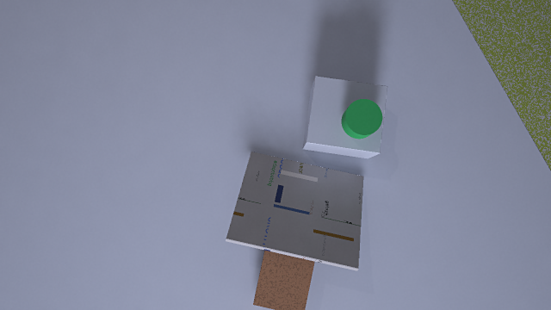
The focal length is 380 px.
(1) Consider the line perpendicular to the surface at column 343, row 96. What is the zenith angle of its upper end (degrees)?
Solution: 0
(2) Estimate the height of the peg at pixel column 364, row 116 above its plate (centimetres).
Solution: 2.1
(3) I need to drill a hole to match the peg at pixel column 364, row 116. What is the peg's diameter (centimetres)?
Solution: 3.1
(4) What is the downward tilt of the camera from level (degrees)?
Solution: 84
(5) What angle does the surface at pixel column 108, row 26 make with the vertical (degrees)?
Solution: 90
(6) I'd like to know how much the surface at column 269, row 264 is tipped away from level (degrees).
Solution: 0
